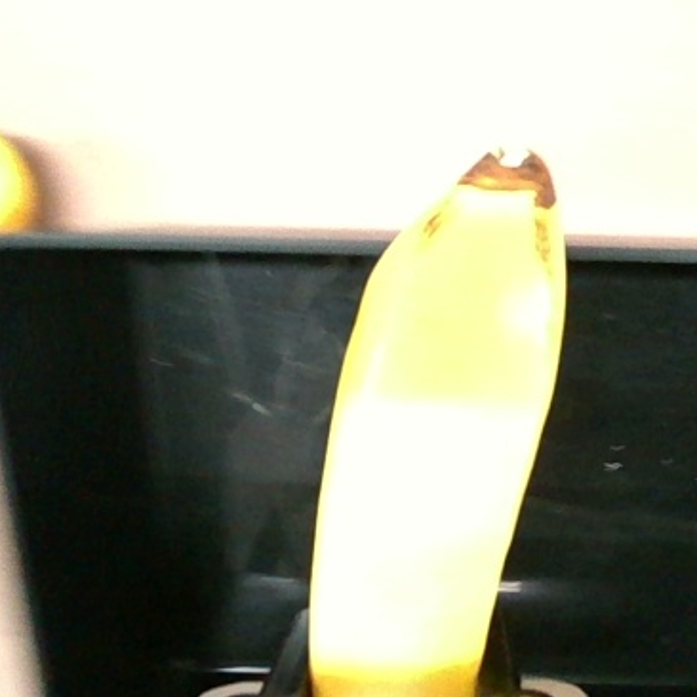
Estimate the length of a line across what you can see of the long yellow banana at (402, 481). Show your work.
Actual span ≈ 3.3 cm
Edges: (324, 465), (520, 506)
Apparent span = √((520 − 324)² + (506 − 465)²) = 200 px
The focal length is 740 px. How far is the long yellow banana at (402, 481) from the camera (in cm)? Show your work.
Depth = focal length × actual span / apparent span = 740 × 3.3 / 200 = 12.2 cm
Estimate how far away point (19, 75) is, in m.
0.289
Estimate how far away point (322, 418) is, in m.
0.330
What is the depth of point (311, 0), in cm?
28.0
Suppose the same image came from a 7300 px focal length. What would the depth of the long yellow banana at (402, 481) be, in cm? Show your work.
Depth = focal length × actual span / apparent span = 7300 × 3.3 / 200 = 120.5 cm
